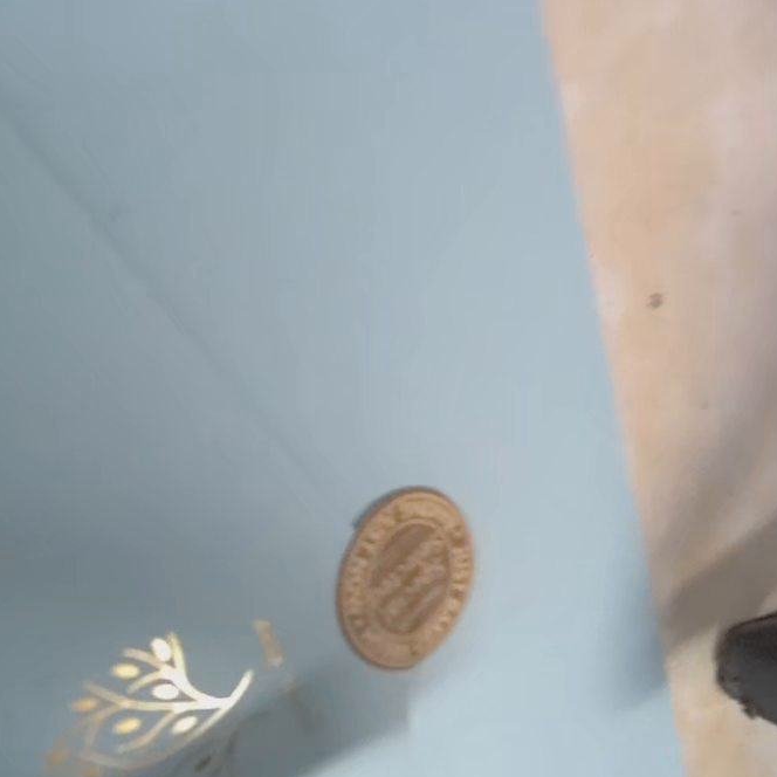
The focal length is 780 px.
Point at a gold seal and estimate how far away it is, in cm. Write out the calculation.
Position in the image: (404, 572)
Edges: (365, 659), (446, 497)
Size in pixels = sqrt((446 - 365)^2 + (659 - 497)^2) = 181 px
Real size ≈ 2.5 cm
Distance = focal length * real size / size in pixels = 780 * 2.5 / 181 = 10.8 cm
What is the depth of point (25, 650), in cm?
8.4
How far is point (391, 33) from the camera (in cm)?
9.8
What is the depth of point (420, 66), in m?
0.10
